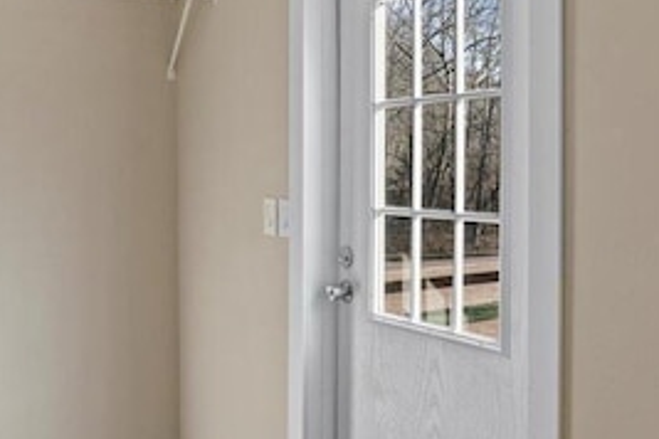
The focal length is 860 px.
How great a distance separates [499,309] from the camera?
2039 mm

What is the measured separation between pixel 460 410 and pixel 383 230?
0.54 m

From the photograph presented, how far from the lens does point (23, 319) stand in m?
3.02

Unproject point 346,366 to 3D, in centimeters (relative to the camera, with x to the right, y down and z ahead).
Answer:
(5, 43, 258)

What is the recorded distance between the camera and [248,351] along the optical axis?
291 cm

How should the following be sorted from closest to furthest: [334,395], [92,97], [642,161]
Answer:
[642,161] → [334,395] → [92,97]

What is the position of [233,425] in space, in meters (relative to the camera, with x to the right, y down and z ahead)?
(-0.33, 0.71, 3.02)

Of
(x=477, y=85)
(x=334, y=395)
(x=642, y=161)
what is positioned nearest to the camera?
(x=642, y=161)

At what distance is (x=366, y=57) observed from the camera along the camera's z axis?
2.44 m

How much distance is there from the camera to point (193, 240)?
3241mm

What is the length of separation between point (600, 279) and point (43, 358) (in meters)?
2.11

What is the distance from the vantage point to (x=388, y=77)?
2375 mm

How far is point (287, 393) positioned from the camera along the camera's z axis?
2689 mm

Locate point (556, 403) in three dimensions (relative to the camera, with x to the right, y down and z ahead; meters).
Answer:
(0.46, 0.37, 1.76)

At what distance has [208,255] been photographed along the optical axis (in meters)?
3.14

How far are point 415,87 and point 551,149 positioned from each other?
2.02 ft

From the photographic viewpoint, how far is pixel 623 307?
5.36 feet

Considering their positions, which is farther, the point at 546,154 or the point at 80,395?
the point at 80,395

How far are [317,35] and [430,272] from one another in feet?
2.59

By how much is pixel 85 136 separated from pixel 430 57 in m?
1.45

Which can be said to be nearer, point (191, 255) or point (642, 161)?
point (642, 161)

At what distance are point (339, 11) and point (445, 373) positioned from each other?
1100mm
